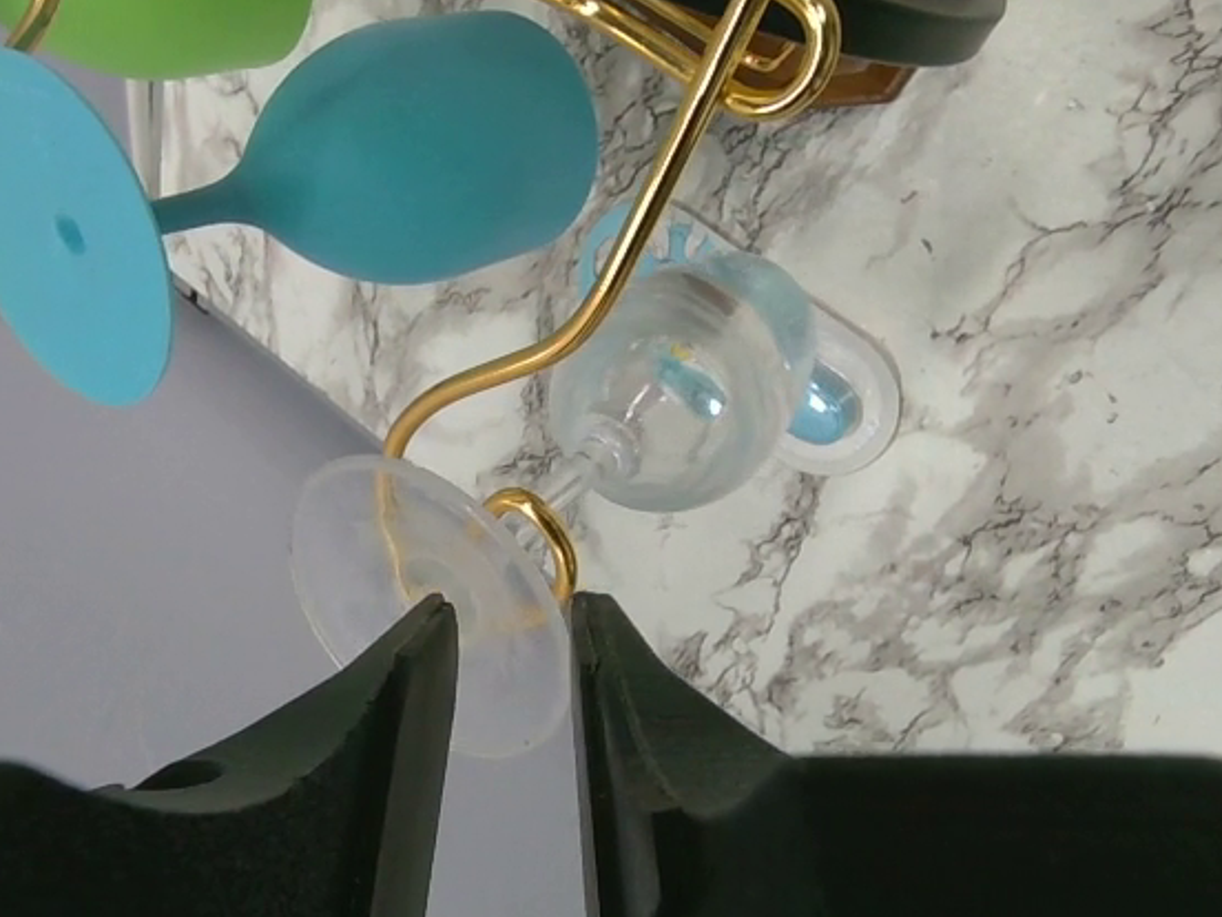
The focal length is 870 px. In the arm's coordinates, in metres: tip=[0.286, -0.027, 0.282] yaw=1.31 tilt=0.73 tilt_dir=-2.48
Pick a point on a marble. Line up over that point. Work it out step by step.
Marble: at (1030, 581)
Where the gripper would land: (925, 305)
Error right in the image ≈ 0.062 m
Error up in the image ≈ -0.111 m
Image right, in the arm's axes = (cos(yaw), sin(yaw)) = (cos(1.31), sin(1.31)) = (0.258, 0.966)
Image up, in the arm's axes = (-sin(yaw), cos(yaw)) = (-0.966, 0.258)
Move = error right × image right + error up × image up = 0.062 × (0.258, 0.966) + (-0.111) × (-0.966, 0.258) = (0.123, 0.031) m
New position = tip + move = (0.286, -0.027) + (0.123, 0.031) = (0.409, 0.004) m
Distance to move = √(0.123² + 0.031²) = 0.127 m
Lined up already (within 0.02 m)? 0.127 ≥ 0.02, so no
